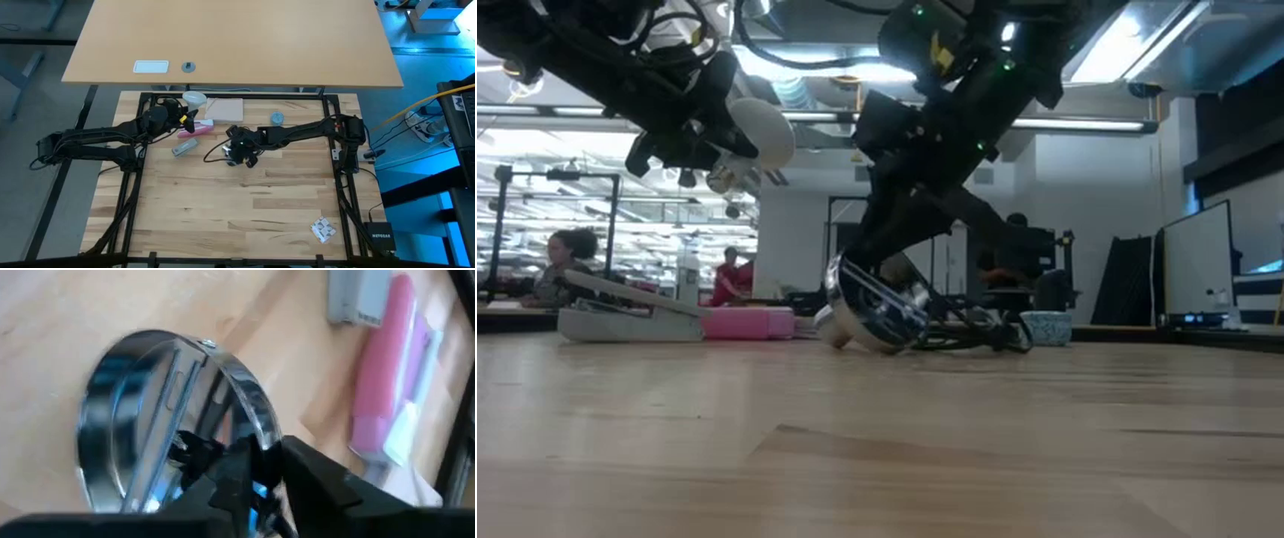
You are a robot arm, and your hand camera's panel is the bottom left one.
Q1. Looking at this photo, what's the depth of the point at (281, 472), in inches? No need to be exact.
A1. I'd say 4 in.

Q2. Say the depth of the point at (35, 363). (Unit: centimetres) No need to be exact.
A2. 13 cm or so.

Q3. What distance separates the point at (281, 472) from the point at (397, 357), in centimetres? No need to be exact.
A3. Estimated: 20 cm.

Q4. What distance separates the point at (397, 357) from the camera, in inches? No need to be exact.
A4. 10 in.

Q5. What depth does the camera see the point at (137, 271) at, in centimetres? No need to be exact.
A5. Roughly 16 cm.

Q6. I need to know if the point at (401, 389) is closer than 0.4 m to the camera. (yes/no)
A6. Yes

